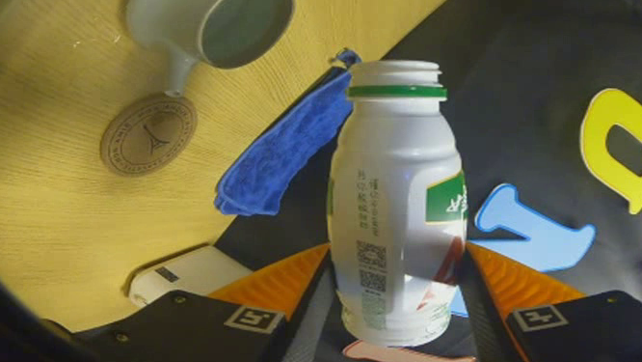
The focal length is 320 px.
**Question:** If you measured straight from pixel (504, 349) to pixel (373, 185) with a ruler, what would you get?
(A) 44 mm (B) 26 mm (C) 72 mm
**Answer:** C

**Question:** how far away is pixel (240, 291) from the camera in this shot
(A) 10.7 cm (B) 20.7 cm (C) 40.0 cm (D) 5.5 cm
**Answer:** A

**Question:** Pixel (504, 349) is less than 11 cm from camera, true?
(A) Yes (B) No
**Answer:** A

